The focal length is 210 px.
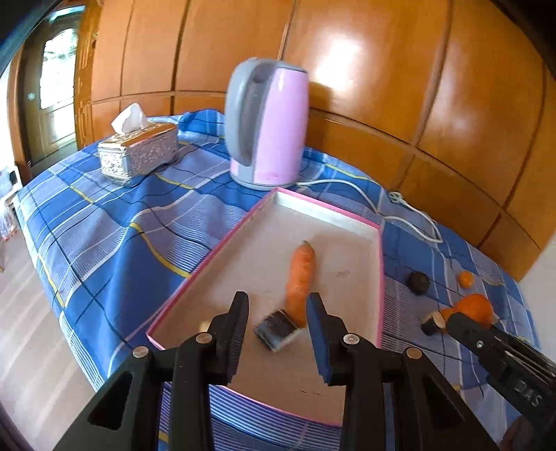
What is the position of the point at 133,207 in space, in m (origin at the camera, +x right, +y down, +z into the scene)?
(-0.231, -0.056, 0.287)

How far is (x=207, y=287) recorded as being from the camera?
211 millimetres

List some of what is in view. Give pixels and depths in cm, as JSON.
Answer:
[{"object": "carrot", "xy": [301, 278], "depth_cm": 22.0}, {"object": "silver tissue box", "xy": [139, 153], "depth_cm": 32.9}, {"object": "pink-rimmed tray", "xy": [378, 278], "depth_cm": 24.1}, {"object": "pink kettle", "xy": [268, 128], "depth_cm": 31.5}]

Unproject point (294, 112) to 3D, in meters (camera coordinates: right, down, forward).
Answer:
(0.032, -0.218, 0.311)

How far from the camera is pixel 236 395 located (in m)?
0.139

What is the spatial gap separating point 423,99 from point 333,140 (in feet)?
0.902

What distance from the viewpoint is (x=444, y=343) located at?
8.08 inches

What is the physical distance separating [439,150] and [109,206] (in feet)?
2.439

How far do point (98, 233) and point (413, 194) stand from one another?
0.699m

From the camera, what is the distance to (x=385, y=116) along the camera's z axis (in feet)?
1.328

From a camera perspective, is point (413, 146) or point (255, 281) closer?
point (255, 281)

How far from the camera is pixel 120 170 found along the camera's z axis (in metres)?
0.321

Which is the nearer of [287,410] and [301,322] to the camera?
[287,410]

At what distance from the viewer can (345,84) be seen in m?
0.394

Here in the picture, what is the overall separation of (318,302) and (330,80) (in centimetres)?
53.1

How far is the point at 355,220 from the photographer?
1.072ft

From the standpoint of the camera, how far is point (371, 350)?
2.67 inches

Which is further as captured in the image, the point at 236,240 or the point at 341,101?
the point at 341,101
